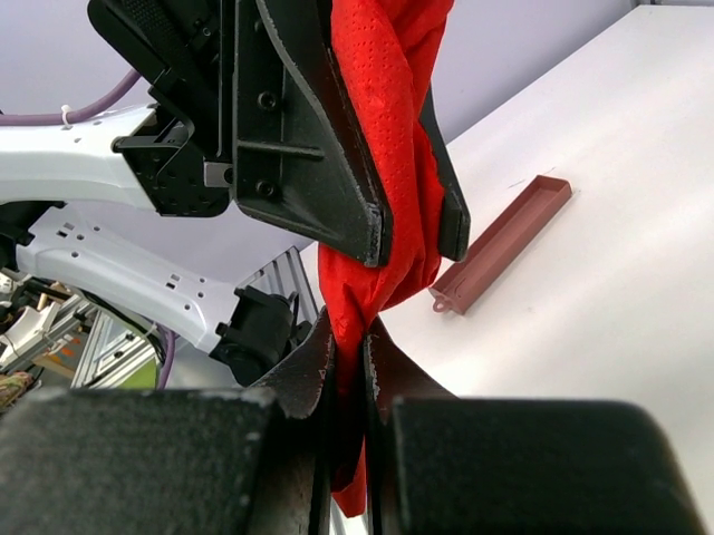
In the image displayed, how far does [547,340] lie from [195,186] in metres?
0.331

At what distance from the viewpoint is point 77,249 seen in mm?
391

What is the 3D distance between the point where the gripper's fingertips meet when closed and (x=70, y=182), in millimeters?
263

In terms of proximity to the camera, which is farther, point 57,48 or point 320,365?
point 57,48

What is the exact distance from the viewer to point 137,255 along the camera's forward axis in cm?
41.9

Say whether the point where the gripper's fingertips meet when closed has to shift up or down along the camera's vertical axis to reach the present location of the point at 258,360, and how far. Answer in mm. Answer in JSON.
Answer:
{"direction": "down", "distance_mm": 77}

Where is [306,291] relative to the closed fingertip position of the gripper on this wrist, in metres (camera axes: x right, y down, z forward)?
(-0.078, 0.020, 0.529)

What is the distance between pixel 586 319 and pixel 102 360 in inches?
36.39

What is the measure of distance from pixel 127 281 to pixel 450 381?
1.065 ft

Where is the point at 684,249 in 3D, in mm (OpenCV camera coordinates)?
(295, -16, 391)

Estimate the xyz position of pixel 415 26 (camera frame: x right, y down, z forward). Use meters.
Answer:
(0.014, -0.058, 0.105)

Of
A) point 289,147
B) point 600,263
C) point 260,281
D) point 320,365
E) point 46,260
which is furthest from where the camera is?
point 260,281

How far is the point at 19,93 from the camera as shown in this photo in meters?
0.566

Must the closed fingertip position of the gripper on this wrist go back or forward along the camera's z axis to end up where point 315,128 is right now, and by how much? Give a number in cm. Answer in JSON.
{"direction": "back", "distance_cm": 2.7}

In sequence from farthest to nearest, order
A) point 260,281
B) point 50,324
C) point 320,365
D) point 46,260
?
point 50,324 > point 260,281 > point 46,260 > point 320,365

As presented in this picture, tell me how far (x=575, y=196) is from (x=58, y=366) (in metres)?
2.481

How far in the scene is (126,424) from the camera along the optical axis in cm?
3.3

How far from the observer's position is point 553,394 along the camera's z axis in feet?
1.222

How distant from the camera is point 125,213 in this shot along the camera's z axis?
26.97 inches

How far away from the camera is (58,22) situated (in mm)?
537

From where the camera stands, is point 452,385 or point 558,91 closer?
point 452,385

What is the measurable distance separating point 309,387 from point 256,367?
1.242 feet

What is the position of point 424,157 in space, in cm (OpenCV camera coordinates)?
(1.7, -2.8, 11.1)

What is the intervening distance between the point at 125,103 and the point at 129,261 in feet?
0.915

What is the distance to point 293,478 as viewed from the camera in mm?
56

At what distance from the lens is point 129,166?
276 millimetres

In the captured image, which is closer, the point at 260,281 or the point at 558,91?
the point at 558,91
